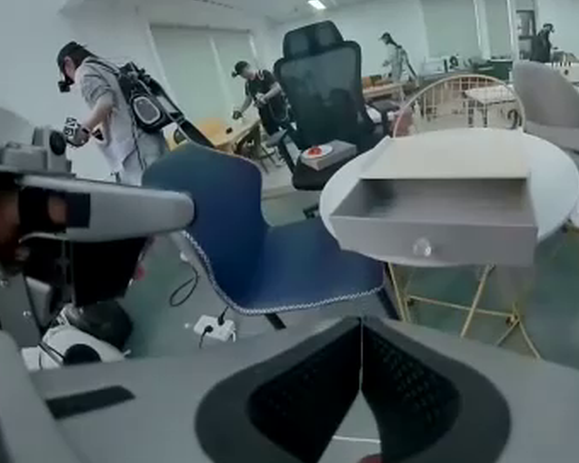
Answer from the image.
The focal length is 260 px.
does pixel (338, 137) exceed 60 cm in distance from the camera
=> yes
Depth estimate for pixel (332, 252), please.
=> 73.5 cm
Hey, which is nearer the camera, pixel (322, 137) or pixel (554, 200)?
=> pixel (554, 200)
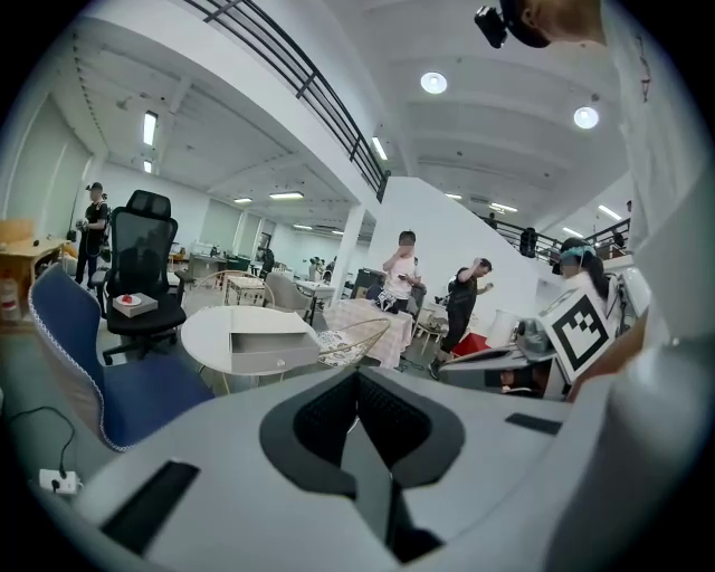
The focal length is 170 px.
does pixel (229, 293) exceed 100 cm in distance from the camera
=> yes
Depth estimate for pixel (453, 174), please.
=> 539.2 cm
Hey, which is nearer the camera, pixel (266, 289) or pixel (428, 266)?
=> pixel (266, 289)
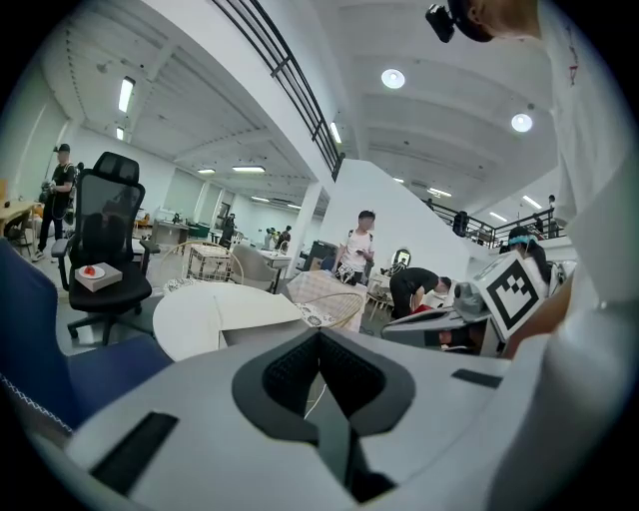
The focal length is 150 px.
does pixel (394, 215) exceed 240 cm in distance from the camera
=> yes
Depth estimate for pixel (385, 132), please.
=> 435.6 cm
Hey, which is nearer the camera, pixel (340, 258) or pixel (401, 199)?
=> pixel (340, 258)
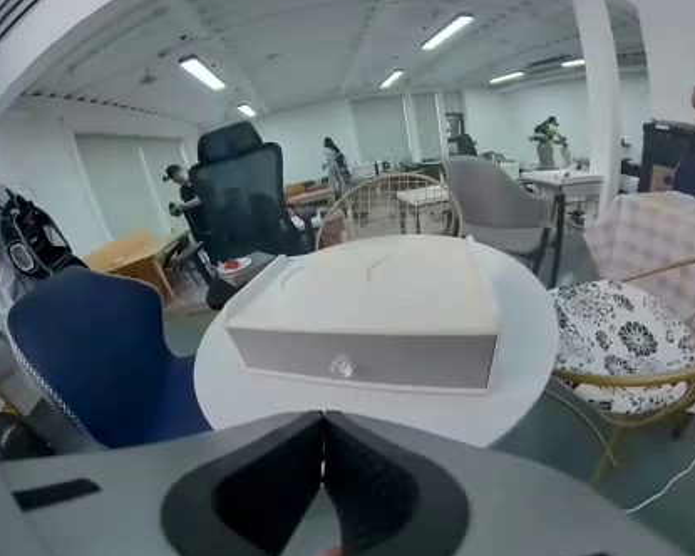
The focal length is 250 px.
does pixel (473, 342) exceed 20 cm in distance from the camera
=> no
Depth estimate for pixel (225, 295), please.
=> 98.3 cm
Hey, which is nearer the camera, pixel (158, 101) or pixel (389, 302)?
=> pixel (389, 302)
